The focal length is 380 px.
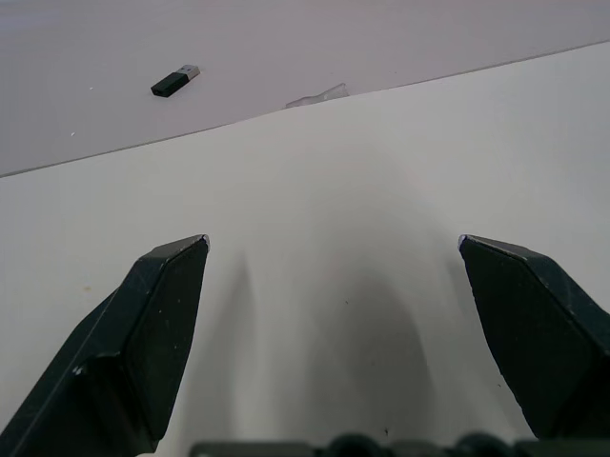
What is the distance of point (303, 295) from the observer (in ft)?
0.429

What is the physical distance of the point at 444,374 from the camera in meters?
0.104

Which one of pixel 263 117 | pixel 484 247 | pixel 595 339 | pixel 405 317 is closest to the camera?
pixel 595 339

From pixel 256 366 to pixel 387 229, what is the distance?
0.068 meters

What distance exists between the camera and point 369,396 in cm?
10.6

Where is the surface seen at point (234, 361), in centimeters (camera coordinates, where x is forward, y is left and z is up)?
(11.8, 2.2, -4.1)

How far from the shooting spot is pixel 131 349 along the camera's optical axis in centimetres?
5.9

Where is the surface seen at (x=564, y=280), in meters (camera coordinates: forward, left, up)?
(0.069, -0.048, -0.009)

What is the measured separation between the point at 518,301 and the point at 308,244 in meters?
0.082

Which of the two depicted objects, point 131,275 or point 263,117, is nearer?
point 131,275

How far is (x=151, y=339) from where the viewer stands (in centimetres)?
6.5

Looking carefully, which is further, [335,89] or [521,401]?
[335,89]

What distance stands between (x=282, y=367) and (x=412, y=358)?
0.039 m

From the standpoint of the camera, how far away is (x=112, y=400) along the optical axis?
6.0 centimetres

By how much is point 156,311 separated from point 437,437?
7.5 centimetres

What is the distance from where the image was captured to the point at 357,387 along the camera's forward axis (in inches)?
4.25

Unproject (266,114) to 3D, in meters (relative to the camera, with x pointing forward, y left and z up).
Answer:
(0.215, 0.022, 0.066)

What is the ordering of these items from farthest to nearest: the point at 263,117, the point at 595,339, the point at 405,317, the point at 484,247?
1. the point at 263,117
2. the point at 405,317
3. the point at 484,247
4. the point at 595,339

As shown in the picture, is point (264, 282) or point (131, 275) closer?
point (131, 275)

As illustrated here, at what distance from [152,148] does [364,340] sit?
16.1cm

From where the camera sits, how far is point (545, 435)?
6.8cm

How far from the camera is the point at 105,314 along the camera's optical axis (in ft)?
0.207

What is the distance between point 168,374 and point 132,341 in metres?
0.016
